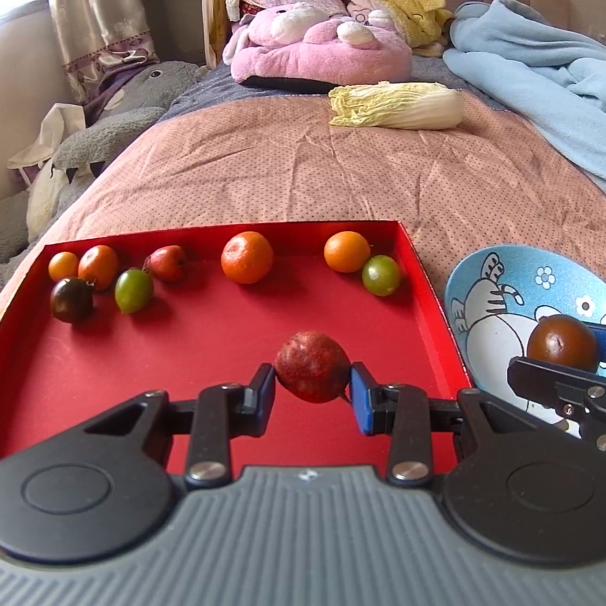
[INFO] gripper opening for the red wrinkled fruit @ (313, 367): 0.033 metres.
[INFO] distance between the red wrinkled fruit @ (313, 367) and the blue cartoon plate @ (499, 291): 0.216 metres.
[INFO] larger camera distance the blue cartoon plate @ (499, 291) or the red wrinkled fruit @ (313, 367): The blue cartoon plate.
